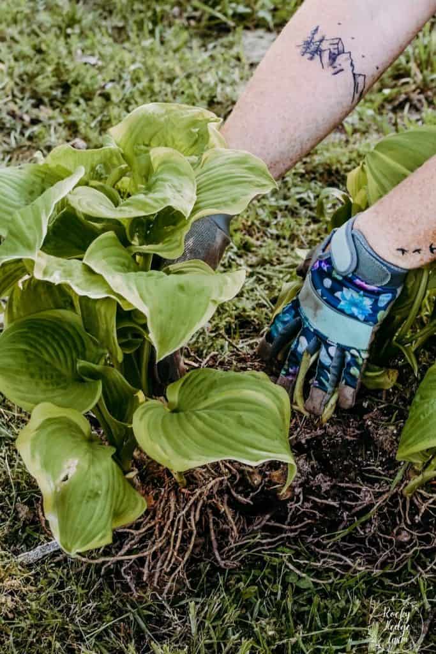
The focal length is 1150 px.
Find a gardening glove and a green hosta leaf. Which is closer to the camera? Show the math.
Gardening glove: at (333, 318), depth ~ 124.5 cm
Green hosta leaf: at (217, 420), depth ~ 107.7 cm
Depths: 107.7 < 124.5
Closer to the camera: green hosta leaf
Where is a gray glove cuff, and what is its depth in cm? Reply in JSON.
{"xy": [362, 258], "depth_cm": 121.9}
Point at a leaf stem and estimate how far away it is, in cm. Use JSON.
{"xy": [414, 305], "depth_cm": 124.2}
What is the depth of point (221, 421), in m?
1.076
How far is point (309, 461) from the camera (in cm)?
129.5
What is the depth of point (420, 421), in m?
1.123
